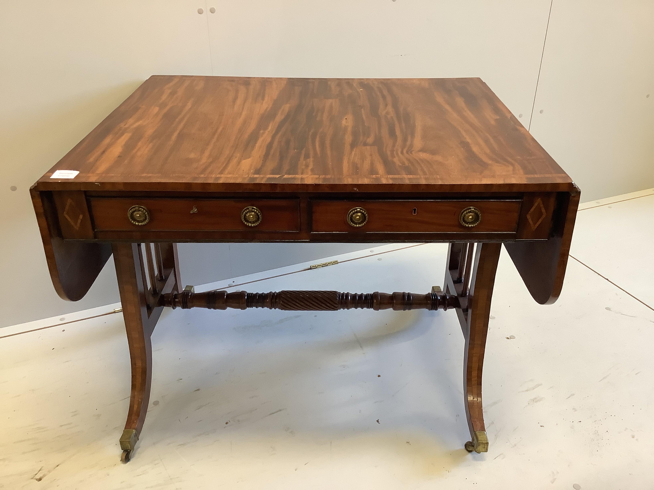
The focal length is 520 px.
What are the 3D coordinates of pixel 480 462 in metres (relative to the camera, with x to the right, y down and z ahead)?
(0.41, 0.58, 1.39)

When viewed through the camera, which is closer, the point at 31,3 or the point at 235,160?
the point at 235,160

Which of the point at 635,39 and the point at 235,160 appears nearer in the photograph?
the point at 235,160

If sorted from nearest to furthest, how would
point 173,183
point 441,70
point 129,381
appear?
point 173,183
point 129,381
point 441,70

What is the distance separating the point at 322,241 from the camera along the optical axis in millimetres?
1140

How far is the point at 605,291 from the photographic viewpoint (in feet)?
6.80

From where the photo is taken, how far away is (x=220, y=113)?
4.40 feet

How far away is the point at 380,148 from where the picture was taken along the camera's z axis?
3.85 ft

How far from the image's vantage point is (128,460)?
1380 mm

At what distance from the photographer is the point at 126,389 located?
5.27 ft

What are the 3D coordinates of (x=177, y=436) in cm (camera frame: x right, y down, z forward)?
(-42, 53, 146)

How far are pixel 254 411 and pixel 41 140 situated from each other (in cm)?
106

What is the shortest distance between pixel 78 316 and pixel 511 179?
1.59 m

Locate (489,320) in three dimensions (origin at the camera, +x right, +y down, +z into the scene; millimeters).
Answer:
(604, 282, 1934)

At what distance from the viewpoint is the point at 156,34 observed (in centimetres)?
164

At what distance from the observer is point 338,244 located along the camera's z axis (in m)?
2.32

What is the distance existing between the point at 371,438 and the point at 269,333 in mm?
567

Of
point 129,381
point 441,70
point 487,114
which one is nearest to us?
point 487,114

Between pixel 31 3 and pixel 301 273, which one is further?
pixel 301 273

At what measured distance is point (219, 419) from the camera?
1.51 meters

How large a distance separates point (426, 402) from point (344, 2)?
137 cm

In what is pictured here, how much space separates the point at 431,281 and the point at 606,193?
4.30 ft

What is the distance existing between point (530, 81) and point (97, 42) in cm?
171
